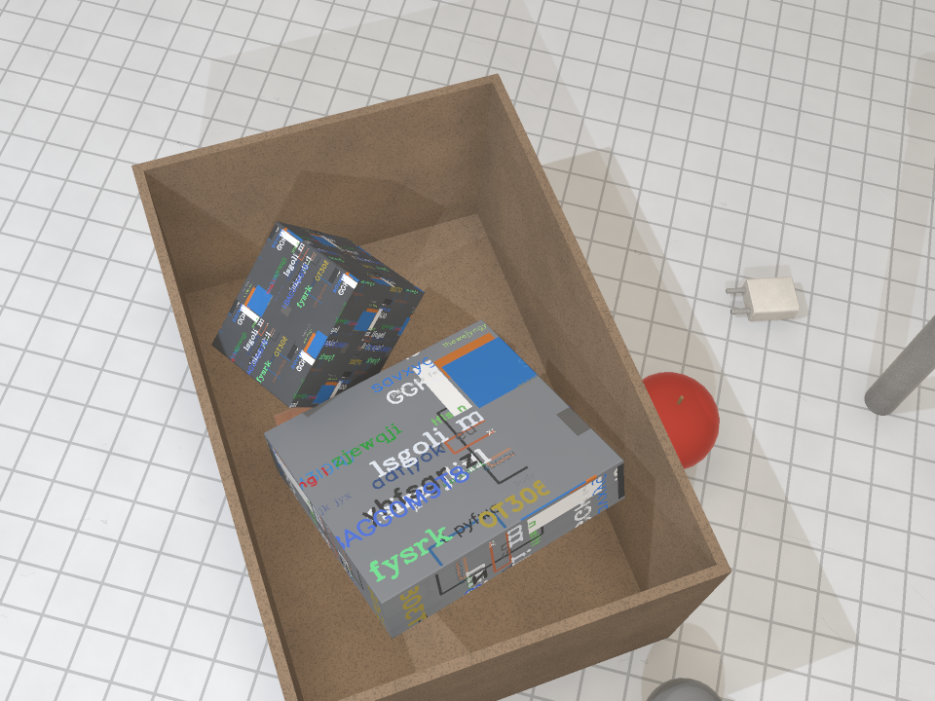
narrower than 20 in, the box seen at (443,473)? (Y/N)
Y
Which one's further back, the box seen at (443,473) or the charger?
the charger
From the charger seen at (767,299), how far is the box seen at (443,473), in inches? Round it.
14 in
